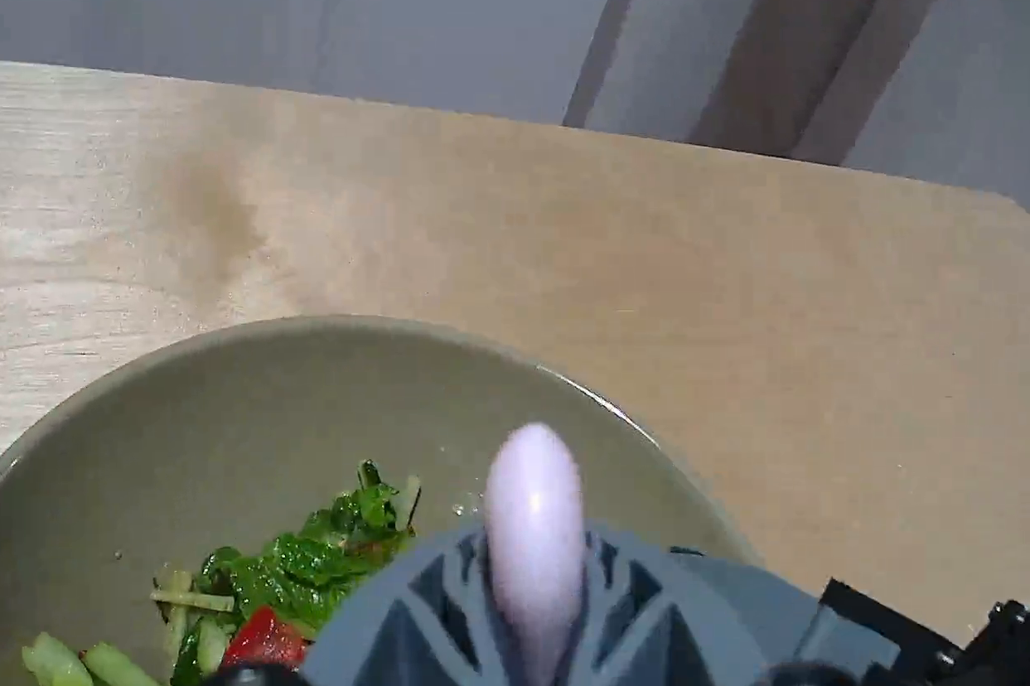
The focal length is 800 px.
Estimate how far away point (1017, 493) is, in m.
0.435
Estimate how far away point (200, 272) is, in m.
0.360
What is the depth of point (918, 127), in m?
2.298
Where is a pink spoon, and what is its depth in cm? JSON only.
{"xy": [534, 572], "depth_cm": 10.5}
